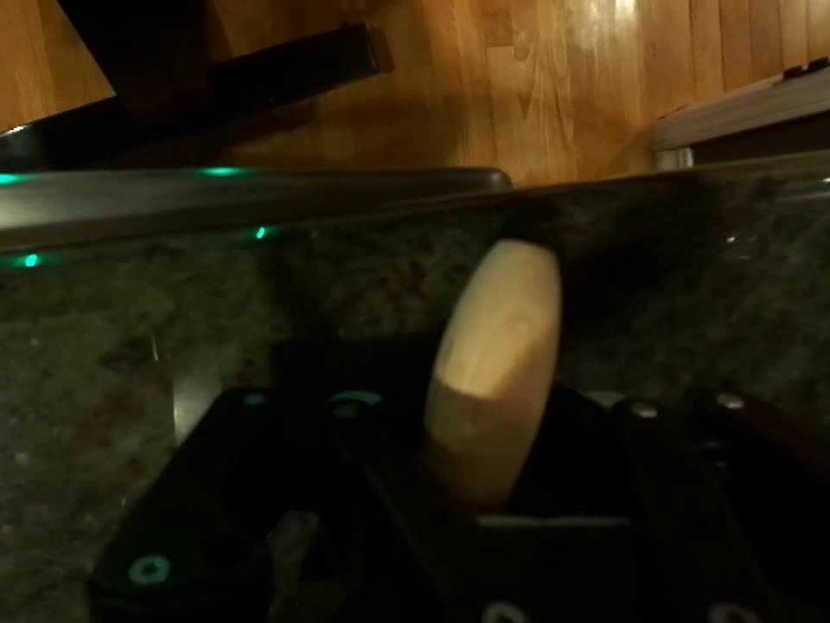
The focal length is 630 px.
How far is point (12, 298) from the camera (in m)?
0.145
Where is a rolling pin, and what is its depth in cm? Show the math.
Location: (498, 349)
Endpoints: (436, 360), (549, 391)
Span in pixels = sqrt((549 - 436)**2 + (391 - 360)**2) = 117 px
Real span ~ 2.5 cm
Distance from the camera = focal length * real span / span in pixels = 630 * 2.5 / 117 = 13.5 cm
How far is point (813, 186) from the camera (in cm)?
18.3
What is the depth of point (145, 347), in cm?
15.1
